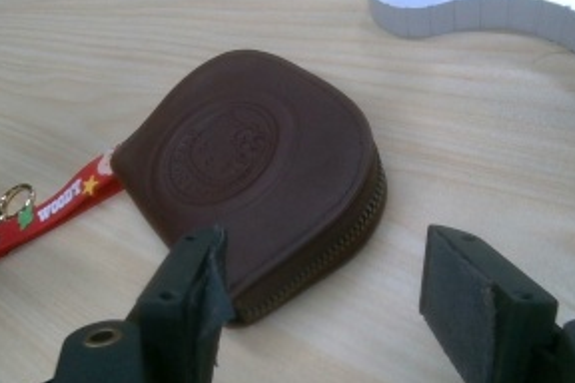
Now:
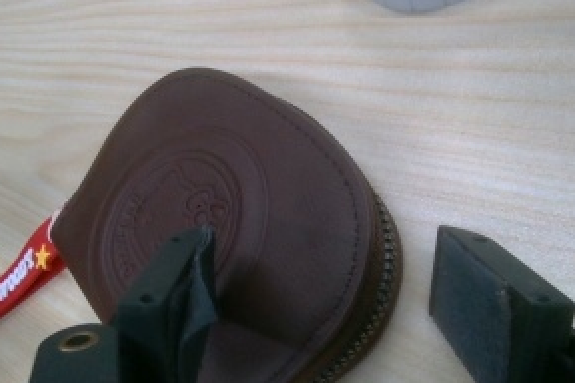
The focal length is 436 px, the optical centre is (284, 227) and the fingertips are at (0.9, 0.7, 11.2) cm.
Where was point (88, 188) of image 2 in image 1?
[149, 127]
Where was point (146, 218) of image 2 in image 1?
[200, 145]
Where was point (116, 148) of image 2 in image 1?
[177, 99]
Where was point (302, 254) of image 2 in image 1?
[320, 167]
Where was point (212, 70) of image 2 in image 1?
[262, 53]
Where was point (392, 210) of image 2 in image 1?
[384, 161]
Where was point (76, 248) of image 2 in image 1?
[135, 167]
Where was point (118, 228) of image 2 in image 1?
[176, 151]
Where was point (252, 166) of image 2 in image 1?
[289, 114]
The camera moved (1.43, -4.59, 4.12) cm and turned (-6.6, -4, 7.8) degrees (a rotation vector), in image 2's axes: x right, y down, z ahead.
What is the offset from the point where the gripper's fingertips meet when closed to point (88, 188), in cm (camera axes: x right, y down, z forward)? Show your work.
Same point in image 1: (149, 127)
Lens distortion: small
Without the rotation = (149, 127) rotated by (6.6, 4, -7.8) degrees = (162, 93)
Shift in y = 93 - 188 = -95 px
Pixels from centre = 93 - 227 = -134 px
Depth = (focal length * move down - pixels from centre * move ahead) / shift = (436 * (-4.59) - (-134) * 4.12) / (-95) = (-2001.24 - (-552.08)) / (-95) = -1449.16 / (-95) = 15.3 cm
Right of the camera = (x - centre x) * depth / focal length = (88 - 284) * 15.3 / 436 = -6.9 cm
Down from the camera = (y - centre y) * depth / focal length = (188 - 227) * 15.3 / 436 = -1.4 cm
Offset = (right, down, depth) - fingertips = (-6.9, -1.4, 15.3) - (0.9, 0.7, 11.2) = (-7.8, -2.1, 4.1) cm
Between the fingers? no
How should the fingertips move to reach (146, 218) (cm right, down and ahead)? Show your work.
Same point in image 1: (200, 145)
Lens distortion: small
Without the rotation = (200, 145) rotated by (6.6, 4, -7.8) degrees = (215, 104)
Shift in y = 104 - 218 = -114 px
Pixels from centre = 104 - 227 = -123 px
Depth = (focal length * move down - pixels from centre * move ahead) / shift = (436 * (-4.59) - (-123) * 4.12) / (-114) = (-2001.24 - (-506.76)) / (-114) = -1494.48 / (-114) = 13.1 cm
Right of the camera = (x - centre x) * depth / focal length = (146 - 284) * 13.1 / 436 = -4.1 cm
Down from the camera = (y - centre y) * depth / focal length = (218 - 227) * 13.1 / 436 = -0.3 cm
Offset = (right, down, depth) - fingertips = (-4.1, -0.3, 13.1) - (0.9, 0.7, 11.2) = (-5.0, -1.0, 1.9) cm
Between the fingers? no
